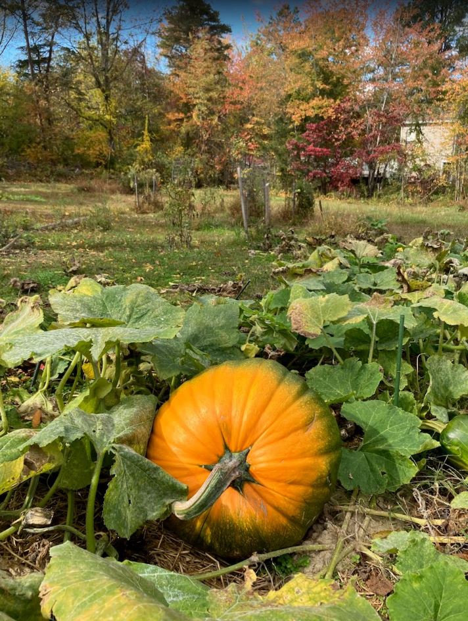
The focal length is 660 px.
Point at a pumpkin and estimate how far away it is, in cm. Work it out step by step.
Pixel: (247, 457)
Endpoints: (239, 362), (253, 552)
Size in pixels = sqrt((253 - 239)**2 + (552 - 362)**2) = 191 px
True size ~ 34.9 cm
Depth = focal length * true size / size in pixels = 660 * 34.9 / 191 = 120.6 cm
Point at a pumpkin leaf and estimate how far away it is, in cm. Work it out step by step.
Pixel: (104, 426)
Endpoints: (24, 443), (153, 418)
Size in pixels = sqrt((153 - 24)**2 + (443 - 418)**2) = 131 px
True size ~ 22.6 cm
Depth = focal length * true size / size in pixels = 660 * 22.6 / 131 = 113.9 cm
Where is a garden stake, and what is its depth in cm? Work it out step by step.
Pixel: (399, 361)
Endpoints: (396, 406), (402, 315)
Size in pixels = sqrt((402 - 396)**2 + (406 - 315)**2) = 91 px
True size ~ 19.3 cm
Depth = focal length * true size / size in pixels = 660 * 19.3 / 91 = 140.0 cm
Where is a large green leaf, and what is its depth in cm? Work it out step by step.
Pixel: (100, 321)
Endpoints: (12, 342), (179, 306)
Size in pixels = sqrt((179 - 12)**2 + (342 - 306)**2) = 171 px
True size ~ 33.1 cm
Depth = focal length * true size / size in pixels = 660 * 33.1 / 171 = 127.8 cm
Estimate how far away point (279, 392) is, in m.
1.264
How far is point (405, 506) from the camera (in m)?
1.307
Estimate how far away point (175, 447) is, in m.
1.241
